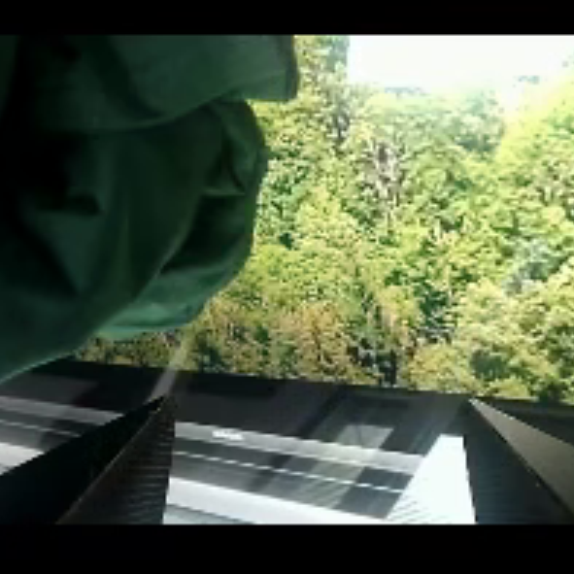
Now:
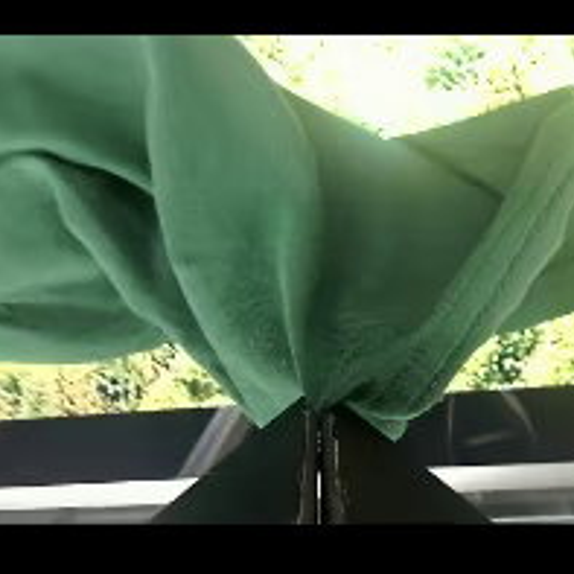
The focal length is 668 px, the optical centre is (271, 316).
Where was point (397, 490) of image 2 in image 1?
on the gripper
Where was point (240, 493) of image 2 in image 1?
on the gripper
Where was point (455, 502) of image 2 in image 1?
on the gripper
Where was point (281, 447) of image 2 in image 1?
on the gripper
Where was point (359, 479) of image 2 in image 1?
on the gripper
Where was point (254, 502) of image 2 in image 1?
on the gripper
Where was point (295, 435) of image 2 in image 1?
on the gripper
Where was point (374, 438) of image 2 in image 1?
on the gripper
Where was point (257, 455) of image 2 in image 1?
on the gripper
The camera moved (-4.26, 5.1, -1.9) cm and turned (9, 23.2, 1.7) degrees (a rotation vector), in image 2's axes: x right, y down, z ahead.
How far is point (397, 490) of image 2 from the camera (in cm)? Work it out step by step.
In image 1: it moves with the camera, so can't triangulate
Depth by eye ≈ 11.3 cm
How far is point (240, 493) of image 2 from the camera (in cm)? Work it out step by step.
In image 1: it moves with the camera, so can't triangulate
Depth by eye ≈ 11.1 cm
